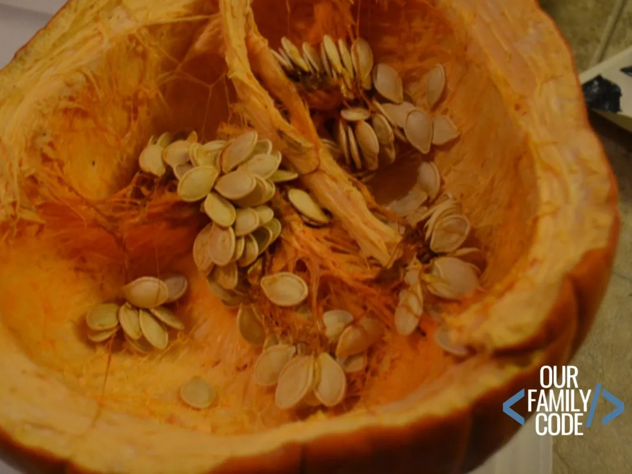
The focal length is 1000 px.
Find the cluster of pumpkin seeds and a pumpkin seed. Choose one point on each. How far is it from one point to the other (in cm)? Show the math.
Cluster of pumpkin seeds: pixel (140, 313), depth ~ 34.2 cm
Pumpkin seed: pixel (294, 382), depth ~ 31.3 cm
Offset across the image ~ 5.5 cm
Depth offset = 34.2 - 31.3 = 2.9 cm
Total distance = sqrt(offset across the image**2 + depth offset**2) = sqrt(5.5**2 + 2.9**2) = 6.2 cm
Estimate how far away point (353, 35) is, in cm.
37.7
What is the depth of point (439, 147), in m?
0.361
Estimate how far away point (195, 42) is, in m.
0.368
